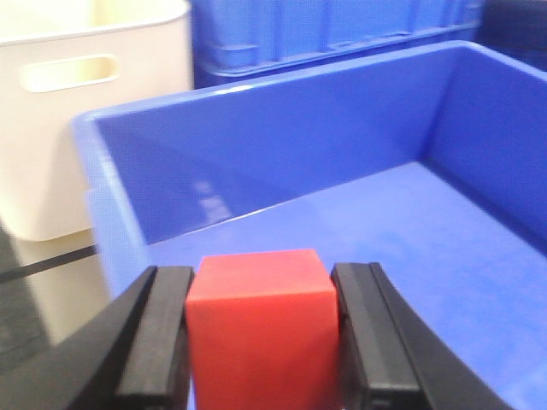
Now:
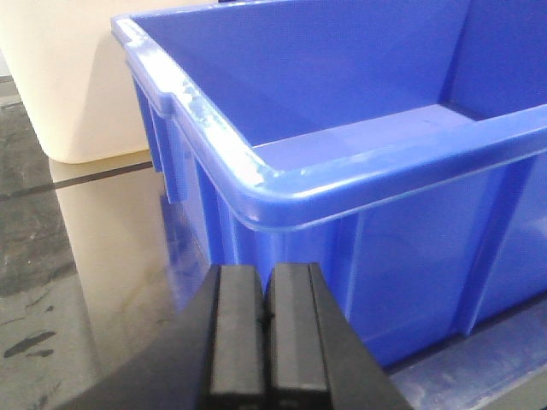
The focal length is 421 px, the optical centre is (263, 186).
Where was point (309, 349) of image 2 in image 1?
on the gripper
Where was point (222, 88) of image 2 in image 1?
[196, 172]
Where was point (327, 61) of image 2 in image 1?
[307, 134]
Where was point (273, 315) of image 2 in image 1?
on the gripper
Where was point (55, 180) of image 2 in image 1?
[20, 264]
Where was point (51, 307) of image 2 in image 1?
out of view
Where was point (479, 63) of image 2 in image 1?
[462, 125]
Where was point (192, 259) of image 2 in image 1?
hidden
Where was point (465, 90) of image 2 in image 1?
[446, 147]
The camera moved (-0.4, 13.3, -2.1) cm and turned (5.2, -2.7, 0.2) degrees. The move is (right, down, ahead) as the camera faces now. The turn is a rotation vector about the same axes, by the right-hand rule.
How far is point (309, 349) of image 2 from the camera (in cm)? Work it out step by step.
In image 1: it moves with the camera, so can't triangulate
Estimated depth: about 8.0 cm
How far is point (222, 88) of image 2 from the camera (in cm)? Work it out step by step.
In image 1: (196, 172)
Lens distortion: small
Without the rotation = (196, 172) rotated by (-5.2, 2.7, -0.2) degrees = (216, 210)
Shift in y = 210 - 88 = 122 px
Pixels from centre = 210 - 186 = 24 px
Depth = (focal length * move down - pixels from centre * move ahead) / shift = (421 * 13.3 - 24 * (-2.1)) / 122 = (5599.3 - (-50.4)) / 122 = 5649.7 / 122 = 46.3 cm
